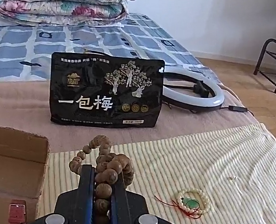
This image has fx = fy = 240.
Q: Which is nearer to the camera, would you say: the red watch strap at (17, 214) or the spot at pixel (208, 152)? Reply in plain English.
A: That's the red watch strap at (17, 214).
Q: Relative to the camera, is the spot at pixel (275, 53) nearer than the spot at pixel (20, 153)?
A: no
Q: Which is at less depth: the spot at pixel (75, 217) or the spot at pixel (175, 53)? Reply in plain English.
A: The spot at pixel (75, 217), it seems.
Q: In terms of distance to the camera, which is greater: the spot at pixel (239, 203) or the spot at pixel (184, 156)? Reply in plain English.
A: Probably the spot at pixel (184, 156).
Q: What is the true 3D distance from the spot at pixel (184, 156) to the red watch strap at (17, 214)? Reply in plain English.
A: 34.2 cm
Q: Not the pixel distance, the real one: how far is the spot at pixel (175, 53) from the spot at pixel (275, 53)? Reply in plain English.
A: 140.8 cm or so.
